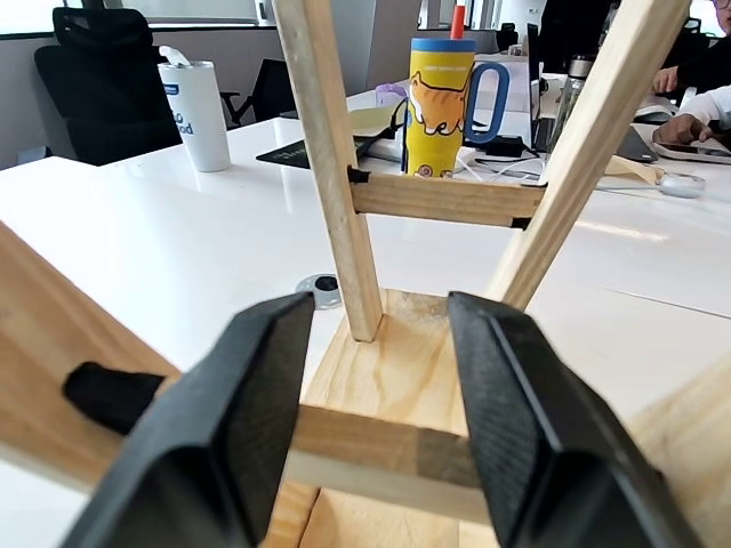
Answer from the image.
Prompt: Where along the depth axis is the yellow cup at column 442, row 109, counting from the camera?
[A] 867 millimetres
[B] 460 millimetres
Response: B

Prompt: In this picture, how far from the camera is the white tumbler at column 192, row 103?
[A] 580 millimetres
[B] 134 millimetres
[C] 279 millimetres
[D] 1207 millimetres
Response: A

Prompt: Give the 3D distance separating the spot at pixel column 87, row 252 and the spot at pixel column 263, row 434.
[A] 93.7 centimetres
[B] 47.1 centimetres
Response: B

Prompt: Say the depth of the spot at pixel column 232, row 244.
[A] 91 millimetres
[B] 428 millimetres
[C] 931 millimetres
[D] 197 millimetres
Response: B

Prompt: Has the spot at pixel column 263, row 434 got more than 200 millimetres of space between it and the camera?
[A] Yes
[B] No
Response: B

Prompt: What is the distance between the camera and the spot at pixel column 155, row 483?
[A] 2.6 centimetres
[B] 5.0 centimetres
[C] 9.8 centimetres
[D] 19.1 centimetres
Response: B

